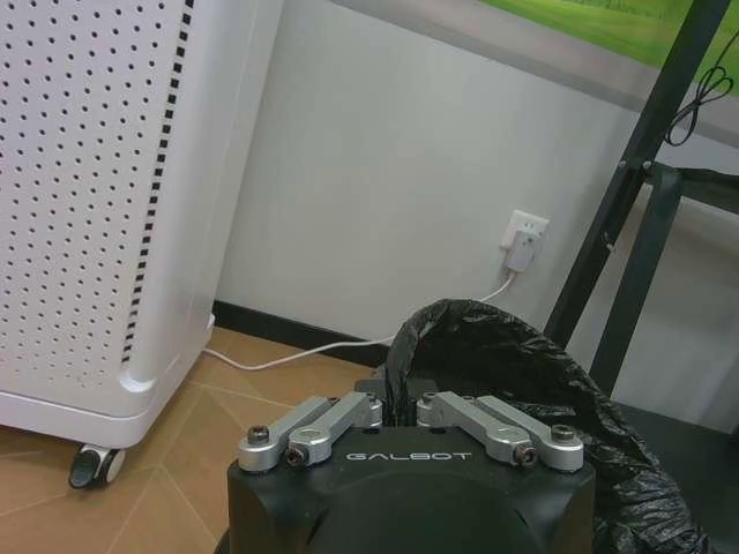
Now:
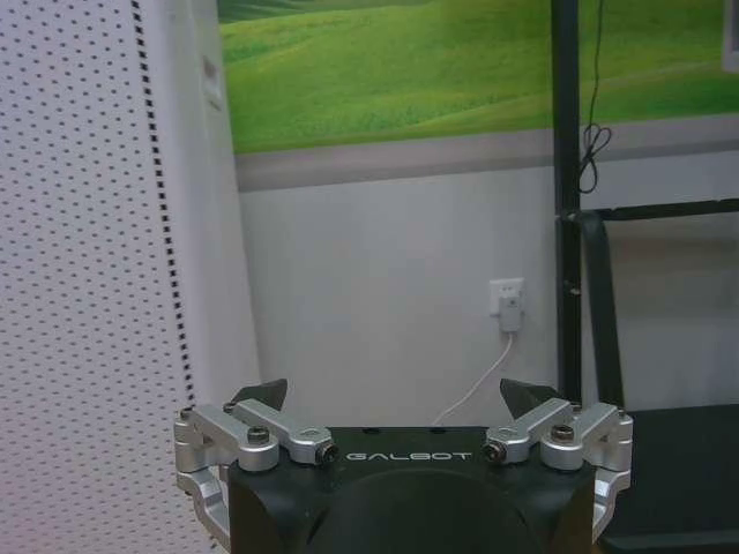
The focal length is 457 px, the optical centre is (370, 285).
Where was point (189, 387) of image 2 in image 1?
[166, 143]
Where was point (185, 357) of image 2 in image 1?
[174, 99]
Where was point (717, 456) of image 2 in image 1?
[665, 460]
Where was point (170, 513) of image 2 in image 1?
[85, 297]
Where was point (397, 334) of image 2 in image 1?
[396, 227]
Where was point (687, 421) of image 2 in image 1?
[640, 421]
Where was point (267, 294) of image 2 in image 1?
[270, 124]
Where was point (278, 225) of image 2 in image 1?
[315, 47]
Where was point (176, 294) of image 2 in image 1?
[191, 5]
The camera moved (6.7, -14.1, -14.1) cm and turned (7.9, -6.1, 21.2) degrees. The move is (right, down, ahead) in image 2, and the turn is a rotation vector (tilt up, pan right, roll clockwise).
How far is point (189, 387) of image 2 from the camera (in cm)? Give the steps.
Match in image 1: (166, 143)
Lens distortion: small
Corrected for the turn = (166, 143) rotated by (-7.9, 6.1, -21.2) degrees = (201, 281)
Parallax in y = 281 - 387 = -106 px
Pixels from centre = 281 - 285 = -4 px
Depth = (focal length · move down - pixels from centre · move ahead) / parallax = (457 · (-14.1) - (-4) · (-14.1)) / (-106) = (-6443.7 - 56.4) / (-106) = -6500.1 / (-106) = 61.3 cm
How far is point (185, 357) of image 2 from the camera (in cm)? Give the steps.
Match in image 1: (174, 99)
Lens distortion: small
Corrected for the turn = (174, 99) rotated by (-7.9, 6.1, -21.2) degrees = (196, 241)
Parallax in y = 241 - 357 = -116 px
Pixels from centre = 241 - 285 = -44 px
Depth = (focal length · move down - pixels from centre · move ahead) / parallax = (457 · (-14.1) - (-44) · (-14.1)) / (-116) = (-6443.7 - 620.4) / (-116) = -7064.1 / (-116) = 60.9 cm
